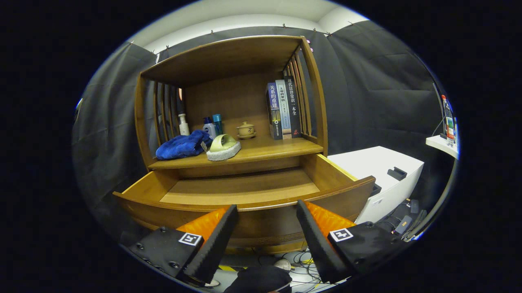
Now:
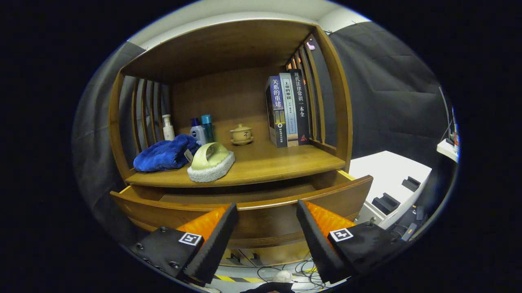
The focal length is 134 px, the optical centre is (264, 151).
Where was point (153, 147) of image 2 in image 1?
[173, 140]
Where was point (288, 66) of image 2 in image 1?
[284, 72]
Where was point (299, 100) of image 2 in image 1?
[292, 102]
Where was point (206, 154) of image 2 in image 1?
[221, 141]
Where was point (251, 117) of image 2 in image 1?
[255, 116]
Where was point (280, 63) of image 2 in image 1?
[278, 69]
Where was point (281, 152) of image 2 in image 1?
[277, 142]
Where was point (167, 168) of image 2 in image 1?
[187, 155]
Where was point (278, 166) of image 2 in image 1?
[272, 150]
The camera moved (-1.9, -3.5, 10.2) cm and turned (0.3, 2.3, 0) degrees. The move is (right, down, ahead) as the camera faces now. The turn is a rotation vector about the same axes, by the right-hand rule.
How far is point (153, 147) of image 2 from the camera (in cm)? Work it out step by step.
Same point in image 1: (173, 140)
Lens distortion: too large to triangulate
Estimated depth ≈ 32.4 cm
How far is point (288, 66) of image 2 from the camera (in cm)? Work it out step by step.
Same point in image 1: (284, 72)
Lens distortion: too large to triangulate
Estimated depth ≈ 45.7 cm
